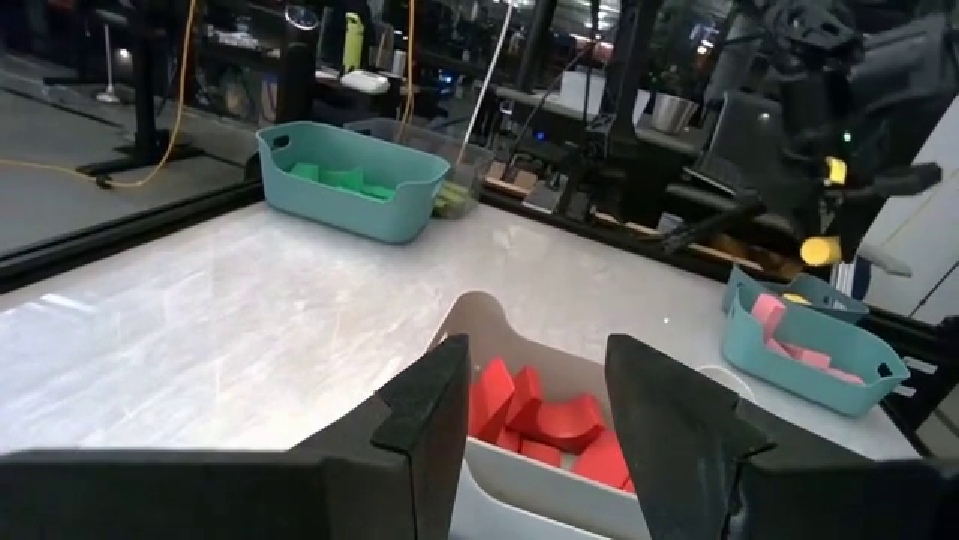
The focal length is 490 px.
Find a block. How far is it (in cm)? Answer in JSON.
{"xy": [601, 464], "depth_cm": 30.8}
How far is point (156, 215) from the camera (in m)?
0.459
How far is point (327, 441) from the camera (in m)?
0.062
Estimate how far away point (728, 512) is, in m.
0.061
